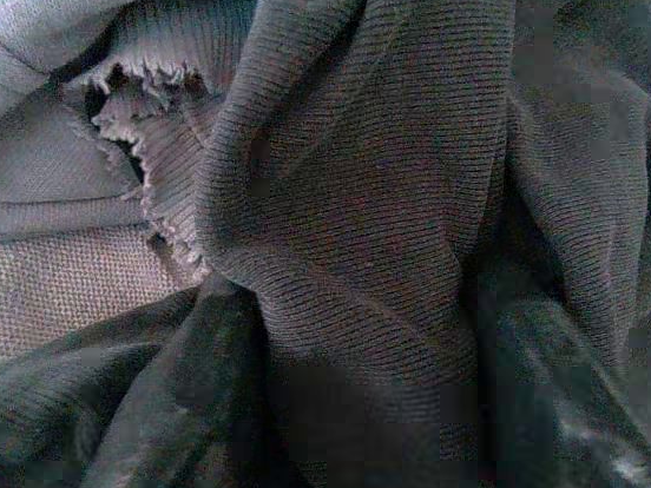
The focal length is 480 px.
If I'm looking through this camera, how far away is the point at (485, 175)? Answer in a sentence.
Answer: The depth is 8.0cm.
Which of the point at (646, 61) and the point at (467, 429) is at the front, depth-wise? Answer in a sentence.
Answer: That would be the point at (467, 429).
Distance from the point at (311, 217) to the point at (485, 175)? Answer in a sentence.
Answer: It comes to 3.1cm.
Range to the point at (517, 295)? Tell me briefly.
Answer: Approximately 7.3cm.
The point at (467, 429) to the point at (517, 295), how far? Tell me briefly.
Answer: ~2.3cm
